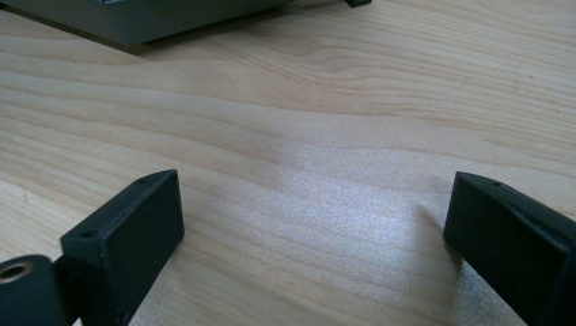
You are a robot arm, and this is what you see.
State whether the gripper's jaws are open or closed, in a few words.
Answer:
Open, with a gap between
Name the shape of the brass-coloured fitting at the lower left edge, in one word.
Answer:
Round
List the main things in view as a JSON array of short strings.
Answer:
["wood-grain surface", "left gripper jaw", "right gripper jaw", "dark object at the top edge"]
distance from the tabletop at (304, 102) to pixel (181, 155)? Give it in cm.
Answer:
3.8 cm
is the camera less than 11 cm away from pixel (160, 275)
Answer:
yes
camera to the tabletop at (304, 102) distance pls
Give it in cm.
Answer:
8.7 cm
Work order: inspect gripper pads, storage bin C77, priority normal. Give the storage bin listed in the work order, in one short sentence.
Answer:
The storage bin is C77.
